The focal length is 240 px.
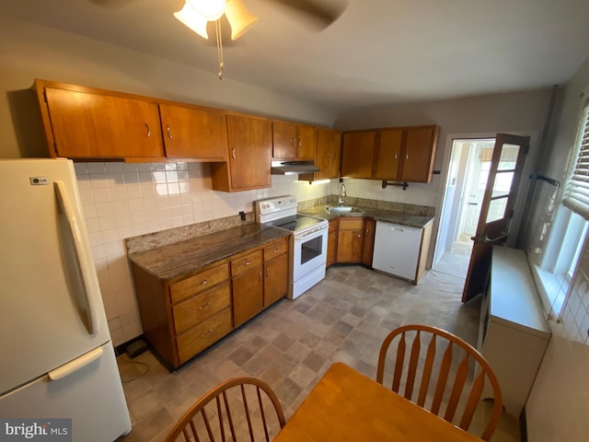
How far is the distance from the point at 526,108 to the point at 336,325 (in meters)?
3.22

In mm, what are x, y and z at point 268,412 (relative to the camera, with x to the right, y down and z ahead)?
(-183, 1342, 1670)

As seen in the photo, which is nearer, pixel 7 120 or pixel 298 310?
pixel 7 120

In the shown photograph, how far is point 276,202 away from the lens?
317 centimetres

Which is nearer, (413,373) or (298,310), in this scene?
(413,373)

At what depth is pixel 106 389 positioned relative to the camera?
138cm

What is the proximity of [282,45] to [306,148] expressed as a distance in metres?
1.54

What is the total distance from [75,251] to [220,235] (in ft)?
4.62

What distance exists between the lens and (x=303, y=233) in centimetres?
284

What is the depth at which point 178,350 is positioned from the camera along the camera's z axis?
6.18 feet

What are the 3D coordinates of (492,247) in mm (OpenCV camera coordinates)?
(2329, 308, 2805)

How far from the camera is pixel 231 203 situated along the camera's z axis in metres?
2.73

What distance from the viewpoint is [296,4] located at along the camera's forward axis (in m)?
1.15

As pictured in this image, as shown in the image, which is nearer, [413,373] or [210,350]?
[413,373]

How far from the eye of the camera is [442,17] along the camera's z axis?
1.32m

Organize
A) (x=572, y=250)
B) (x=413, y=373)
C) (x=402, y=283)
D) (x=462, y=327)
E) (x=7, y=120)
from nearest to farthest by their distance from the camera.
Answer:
1. (x=413, y=373)
2. (x=7, y=120)
3. (x=572, y=250)
4. (x=462, y=327)
5. (x=402, y=283)

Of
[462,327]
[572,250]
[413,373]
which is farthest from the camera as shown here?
[462,327]

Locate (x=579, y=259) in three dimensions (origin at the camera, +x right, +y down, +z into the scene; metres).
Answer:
(1.64, 0.22, 1.37)

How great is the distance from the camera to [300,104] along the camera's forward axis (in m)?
3.40

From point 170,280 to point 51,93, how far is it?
1279mm

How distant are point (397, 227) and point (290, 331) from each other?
1.98 metres

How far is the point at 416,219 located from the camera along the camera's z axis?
333cm

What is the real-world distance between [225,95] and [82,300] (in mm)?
2145
